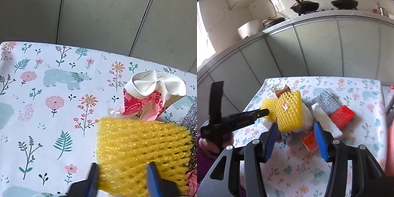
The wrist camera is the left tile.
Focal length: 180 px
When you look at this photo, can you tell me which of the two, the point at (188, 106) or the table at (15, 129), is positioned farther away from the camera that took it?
That would be the point at (188, 106).

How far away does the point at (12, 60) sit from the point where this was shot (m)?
Somewhere near 0.247m.

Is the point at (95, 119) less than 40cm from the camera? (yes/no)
Yes

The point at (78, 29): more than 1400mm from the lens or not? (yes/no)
No

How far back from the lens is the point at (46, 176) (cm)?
The point at (46, 176) sits about 14.9cm away.

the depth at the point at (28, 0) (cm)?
The point at (28, 0) sits about 71.9cm away.

